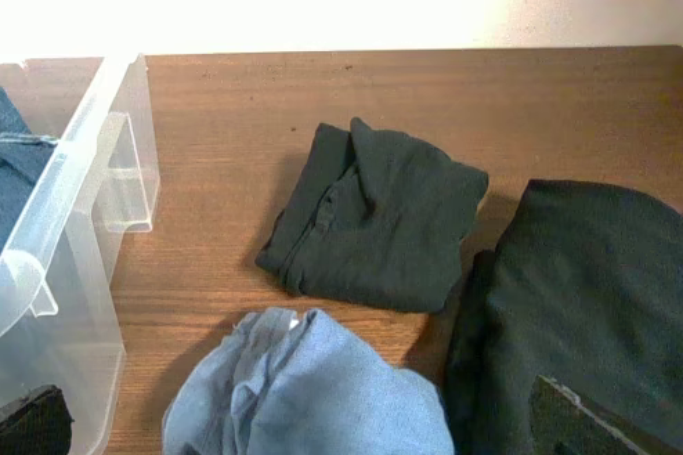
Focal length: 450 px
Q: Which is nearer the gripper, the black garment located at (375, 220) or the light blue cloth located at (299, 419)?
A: light blue cloth
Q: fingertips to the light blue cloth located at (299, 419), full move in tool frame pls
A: 0.7 cm to the right, then 6.2 cm down, then 5.8 cm forward
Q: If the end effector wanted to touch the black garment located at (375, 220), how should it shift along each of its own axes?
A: 5.8 cm to the right, then 3.1 cm down, then 19.1 cm forward
